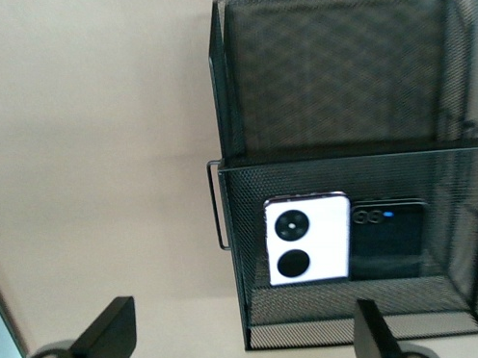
**How far should the jaws open to grab the phone at pixel (307, 226)?**
7.5 centimetres

